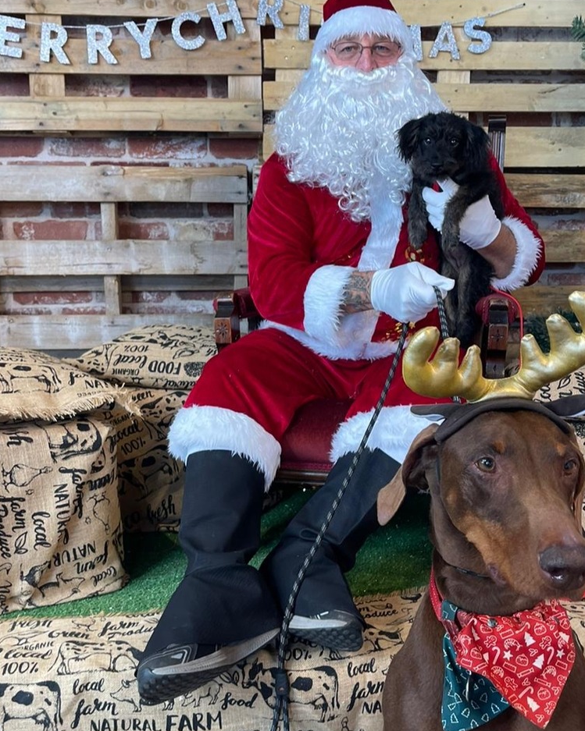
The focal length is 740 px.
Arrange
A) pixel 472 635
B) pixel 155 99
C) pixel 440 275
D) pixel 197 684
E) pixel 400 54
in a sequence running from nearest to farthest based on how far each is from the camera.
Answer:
pixel 472 635 → pixel 197 684 → pixel 440 275 → pixel 400 54 → pixel 155 99

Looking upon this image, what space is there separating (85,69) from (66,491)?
5.75ft

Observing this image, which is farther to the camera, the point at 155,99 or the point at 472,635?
the point at 155,99

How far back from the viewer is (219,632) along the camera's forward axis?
130 cm

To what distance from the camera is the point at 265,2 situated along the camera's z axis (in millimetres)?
2777

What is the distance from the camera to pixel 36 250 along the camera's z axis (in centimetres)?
288

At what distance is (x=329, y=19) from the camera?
81.6 inches

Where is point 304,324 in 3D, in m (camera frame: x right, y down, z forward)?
(0.03, -0.10, 1.79)

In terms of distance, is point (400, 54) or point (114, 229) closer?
point (400, 54)

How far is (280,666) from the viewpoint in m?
1.37

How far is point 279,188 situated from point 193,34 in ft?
4.06

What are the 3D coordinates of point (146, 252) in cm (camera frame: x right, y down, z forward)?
(-58, -45, 291)

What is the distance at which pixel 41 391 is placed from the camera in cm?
187

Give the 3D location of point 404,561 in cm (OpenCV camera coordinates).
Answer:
(29, 51, 193)

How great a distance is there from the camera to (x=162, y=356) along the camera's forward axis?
2.26 m

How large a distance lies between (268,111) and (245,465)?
1.81 metres

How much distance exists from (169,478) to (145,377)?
1.02 feet

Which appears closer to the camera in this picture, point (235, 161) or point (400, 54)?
point (400, 54)

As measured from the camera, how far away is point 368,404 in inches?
66.5

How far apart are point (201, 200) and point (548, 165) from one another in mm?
1406

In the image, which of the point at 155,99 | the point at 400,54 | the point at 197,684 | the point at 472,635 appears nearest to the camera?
the point at 472,635

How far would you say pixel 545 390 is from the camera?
79.3 inches

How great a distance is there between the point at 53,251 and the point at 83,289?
205mm
